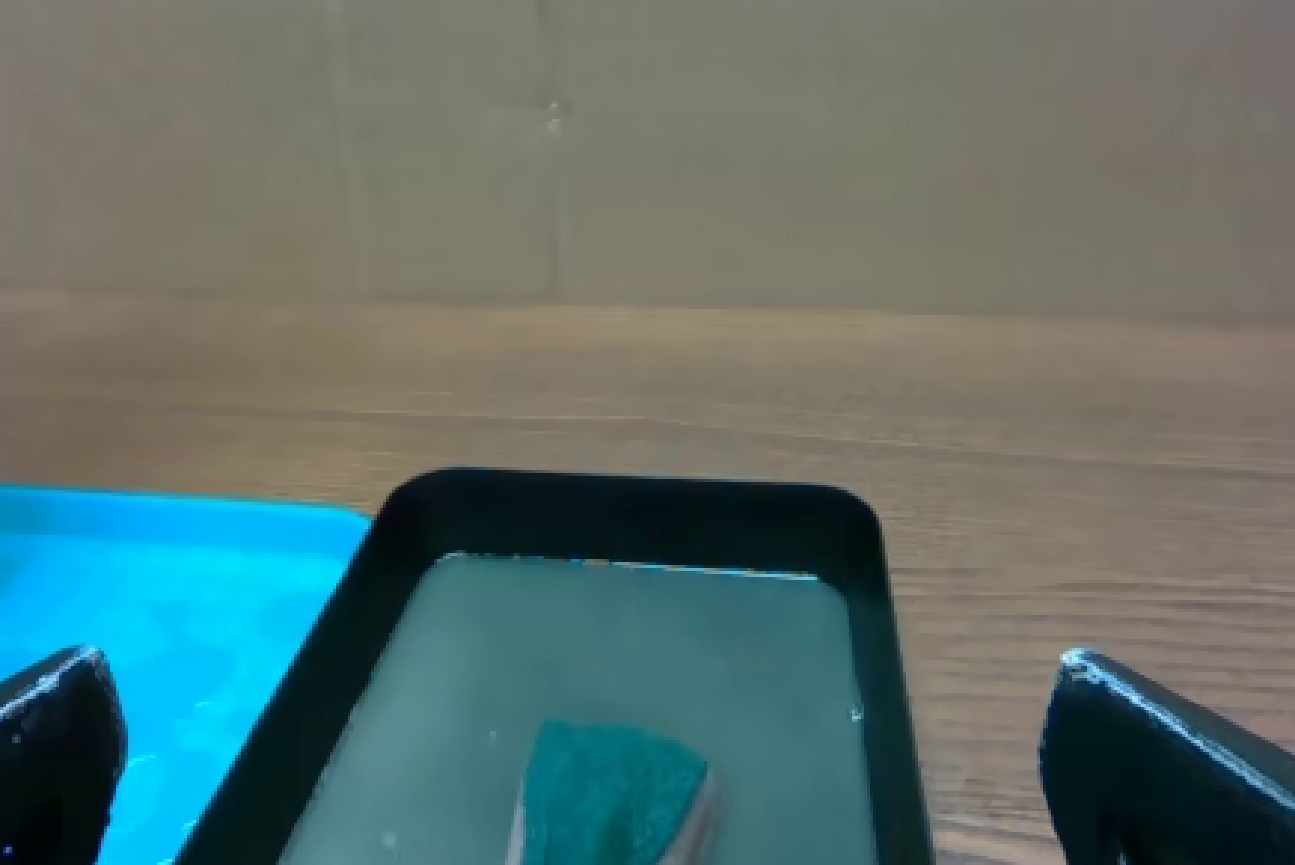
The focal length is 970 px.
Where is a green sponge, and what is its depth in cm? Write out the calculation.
Position in the image: (616, 812)
Endpoints: (518, 804), (714, 804)
Apparent size = 714 - 518 = 196 px
True size ≈ 5.6 cm
Distance = focal length · true size / apparent size = 970 · 5.6 / 196 = 27.7 cm
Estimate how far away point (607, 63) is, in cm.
58.4
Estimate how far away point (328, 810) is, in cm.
29.6
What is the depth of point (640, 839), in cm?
25.4
